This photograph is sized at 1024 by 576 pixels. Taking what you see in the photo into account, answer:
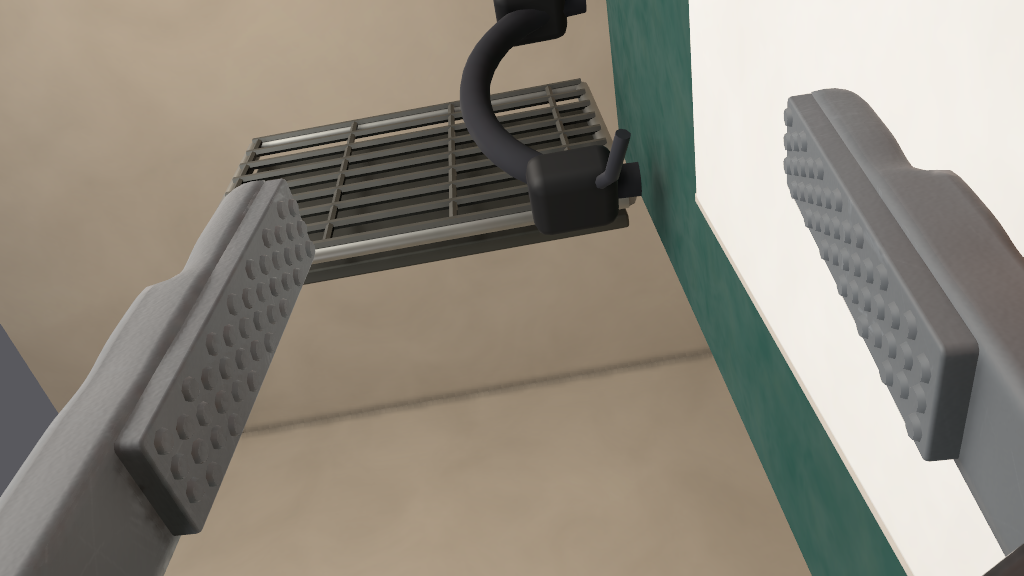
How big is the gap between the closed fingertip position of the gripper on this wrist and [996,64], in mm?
97

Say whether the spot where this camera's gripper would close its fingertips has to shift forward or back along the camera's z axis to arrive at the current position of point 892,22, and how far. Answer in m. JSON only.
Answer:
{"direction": "forward", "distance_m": 0.061}

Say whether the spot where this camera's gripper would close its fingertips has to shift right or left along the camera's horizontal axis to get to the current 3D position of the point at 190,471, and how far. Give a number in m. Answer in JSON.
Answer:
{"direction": "left", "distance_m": 0.041}

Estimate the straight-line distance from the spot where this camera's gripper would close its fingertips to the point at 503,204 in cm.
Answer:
85.7

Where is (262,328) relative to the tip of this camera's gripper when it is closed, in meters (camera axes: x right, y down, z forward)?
(-0.040, 0.024, -0.017)

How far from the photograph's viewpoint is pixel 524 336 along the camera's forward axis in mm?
2791

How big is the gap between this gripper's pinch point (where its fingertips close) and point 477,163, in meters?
0.89

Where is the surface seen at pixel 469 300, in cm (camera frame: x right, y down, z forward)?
(-14.2, 4.2, 269.2)

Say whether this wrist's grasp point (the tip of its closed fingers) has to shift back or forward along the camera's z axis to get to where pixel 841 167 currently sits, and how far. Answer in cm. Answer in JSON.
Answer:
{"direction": "back", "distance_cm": 3.0}

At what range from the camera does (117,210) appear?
2423 mm

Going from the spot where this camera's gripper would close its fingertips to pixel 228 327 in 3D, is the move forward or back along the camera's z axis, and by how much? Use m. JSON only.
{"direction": "back", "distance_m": 0.026}

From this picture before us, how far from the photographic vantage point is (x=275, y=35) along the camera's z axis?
217.5 centimetres

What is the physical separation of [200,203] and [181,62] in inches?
16.95

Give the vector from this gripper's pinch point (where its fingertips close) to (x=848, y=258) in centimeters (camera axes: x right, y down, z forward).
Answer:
(3.9, 1.4, -3.2)

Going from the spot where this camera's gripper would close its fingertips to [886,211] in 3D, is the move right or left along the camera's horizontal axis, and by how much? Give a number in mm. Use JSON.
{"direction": "right", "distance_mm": 40}

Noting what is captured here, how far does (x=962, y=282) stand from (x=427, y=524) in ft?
8.18

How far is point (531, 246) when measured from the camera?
2594 millimetres

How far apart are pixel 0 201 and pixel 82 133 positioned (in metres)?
0.36

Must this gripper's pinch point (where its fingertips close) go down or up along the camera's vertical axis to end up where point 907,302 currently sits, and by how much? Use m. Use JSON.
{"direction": "down", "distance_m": 0.019}

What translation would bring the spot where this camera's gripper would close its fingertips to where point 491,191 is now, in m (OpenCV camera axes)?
(-0.028, -0.095, 0.806)
